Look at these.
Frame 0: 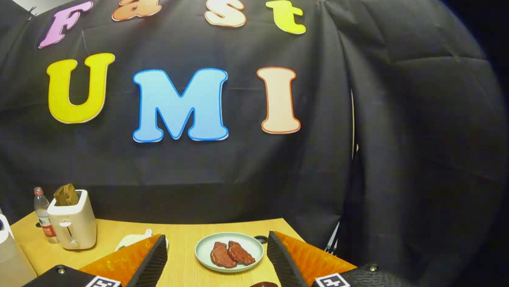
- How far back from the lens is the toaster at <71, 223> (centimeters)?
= 32.1
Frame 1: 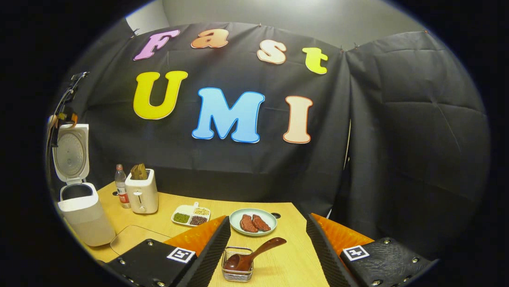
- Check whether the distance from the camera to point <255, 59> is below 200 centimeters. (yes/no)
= yes
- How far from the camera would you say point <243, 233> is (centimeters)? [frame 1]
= 44.9
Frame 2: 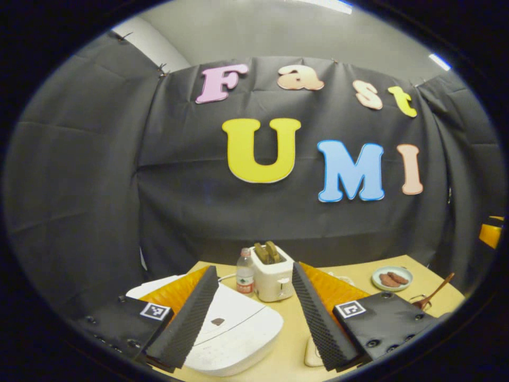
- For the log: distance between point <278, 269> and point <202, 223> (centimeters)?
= 39.1
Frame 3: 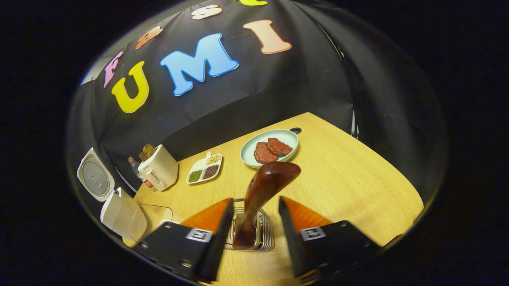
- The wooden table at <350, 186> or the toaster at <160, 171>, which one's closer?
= wooden table
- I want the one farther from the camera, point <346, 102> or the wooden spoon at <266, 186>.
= point <346, 102>
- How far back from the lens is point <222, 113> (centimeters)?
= 56.0
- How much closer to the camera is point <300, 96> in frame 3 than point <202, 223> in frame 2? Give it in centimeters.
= 9.4
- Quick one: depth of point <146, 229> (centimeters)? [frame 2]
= 68.2
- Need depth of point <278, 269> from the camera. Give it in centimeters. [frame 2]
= 35.0
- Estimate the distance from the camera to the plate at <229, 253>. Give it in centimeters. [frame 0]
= 47.2
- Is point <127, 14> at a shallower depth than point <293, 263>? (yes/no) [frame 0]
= no
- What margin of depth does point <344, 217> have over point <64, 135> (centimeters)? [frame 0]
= 26.8
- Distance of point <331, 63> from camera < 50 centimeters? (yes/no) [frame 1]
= no
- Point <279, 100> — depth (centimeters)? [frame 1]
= 77.5
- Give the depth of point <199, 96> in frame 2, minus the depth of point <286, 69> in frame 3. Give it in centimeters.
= 16.1
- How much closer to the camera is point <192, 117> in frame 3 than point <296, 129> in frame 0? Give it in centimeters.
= 21.3
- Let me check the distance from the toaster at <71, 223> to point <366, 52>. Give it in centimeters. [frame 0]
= 130.8
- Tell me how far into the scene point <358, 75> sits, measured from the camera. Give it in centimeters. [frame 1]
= 76.5
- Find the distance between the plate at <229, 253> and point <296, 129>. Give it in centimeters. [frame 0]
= 55.0
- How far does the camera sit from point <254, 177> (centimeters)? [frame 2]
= 61.6
